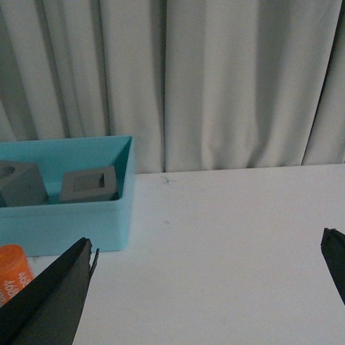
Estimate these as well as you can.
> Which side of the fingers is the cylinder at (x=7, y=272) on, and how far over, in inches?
7.8 left
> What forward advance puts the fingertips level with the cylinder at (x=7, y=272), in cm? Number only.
15.0
